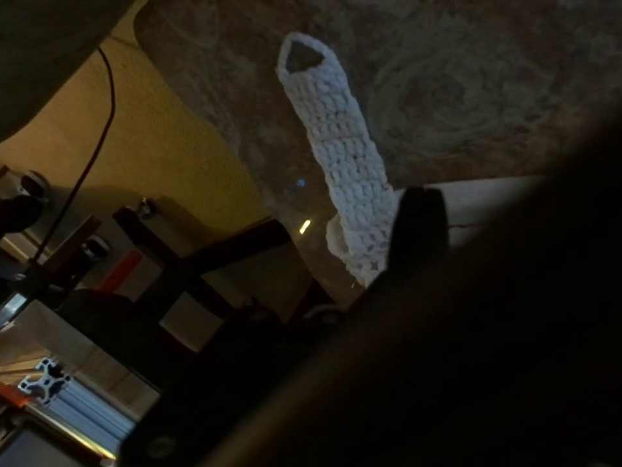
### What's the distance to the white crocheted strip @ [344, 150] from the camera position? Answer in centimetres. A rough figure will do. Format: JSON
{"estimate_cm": 29}

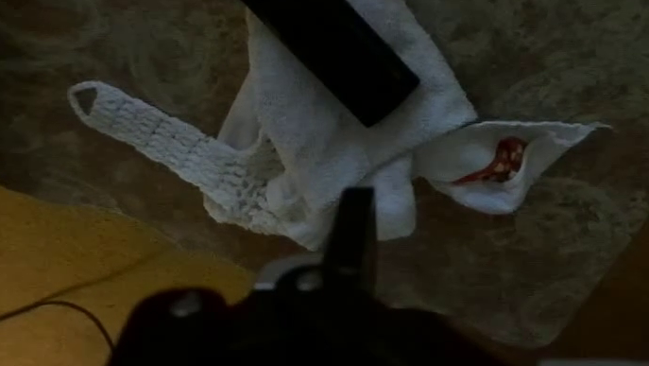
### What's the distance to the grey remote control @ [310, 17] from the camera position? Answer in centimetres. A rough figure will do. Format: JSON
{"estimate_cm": 43}

